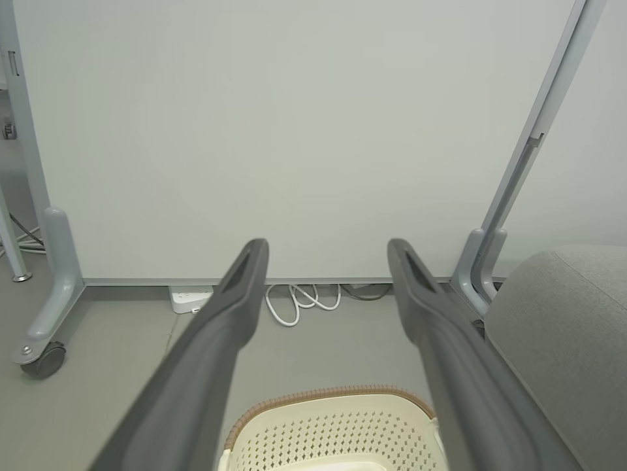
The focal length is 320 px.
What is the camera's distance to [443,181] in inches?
28.43

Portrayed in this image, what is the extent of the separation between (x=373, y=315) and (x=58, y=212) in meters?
0.718

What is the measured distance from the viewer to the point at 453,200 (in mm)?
754

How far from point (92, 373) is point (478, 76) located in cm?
93.8

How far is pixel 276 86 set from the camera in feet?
1.856

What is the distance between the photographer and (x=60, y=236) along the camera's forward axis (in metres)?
0.639

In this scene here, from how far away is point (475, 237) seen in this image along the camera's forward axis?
82.5 cm

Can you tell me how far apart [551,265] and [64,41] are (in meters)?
0.887

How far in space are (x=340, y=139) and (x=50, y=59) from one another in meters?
0.490

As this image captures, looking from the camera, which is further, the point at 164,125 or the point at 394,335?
the point at 394,335

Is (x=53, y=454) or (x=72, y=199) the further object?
(x=72, y=199)

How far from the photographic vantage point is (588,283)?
1.555ft

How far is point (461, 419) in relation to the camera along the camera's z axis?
0.166ft

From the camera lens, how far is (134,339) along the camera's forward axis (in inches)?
26.99

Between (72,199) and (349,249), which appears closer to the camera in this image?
(72,199)

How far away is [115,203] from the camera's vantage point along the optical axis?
632 mm

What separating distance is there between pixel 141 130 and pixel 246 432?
20.14 inches

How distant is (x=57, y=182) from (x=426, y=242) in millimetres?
797

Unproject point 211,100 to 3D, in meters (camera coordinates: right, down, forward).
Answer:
(-0.178, -0.237, 0.563)

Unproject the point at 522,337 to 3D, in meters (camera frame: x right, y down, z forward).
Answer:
(0.385, 0.188, 0.560)

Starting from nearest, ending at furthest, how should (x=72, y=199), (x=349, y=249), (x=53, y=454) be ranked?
(x=53, y=454) → (x=72, y=199) → (x=349, y=249)

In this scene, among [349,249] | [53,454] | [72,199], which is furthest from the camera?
[349,249]

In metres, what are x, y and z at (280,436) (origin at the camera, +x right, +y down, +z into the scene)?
(-0.047, 0.288, 0.466)
